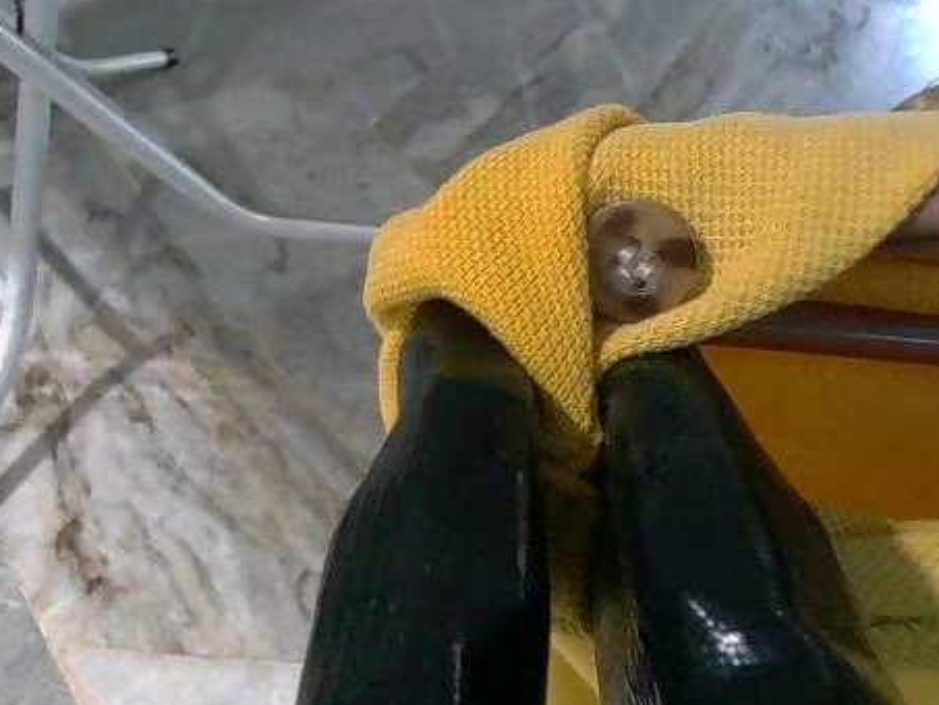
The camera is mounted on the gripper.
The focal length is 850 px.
[request] Width across the round brownish screw-like fitting at (x=647, y=262), please.
[reply] About 1.1 centimeters
[request] Range to the round brownish screw-like fitting at (x=647, y=262)?
[reply] About 8.0 centimeters
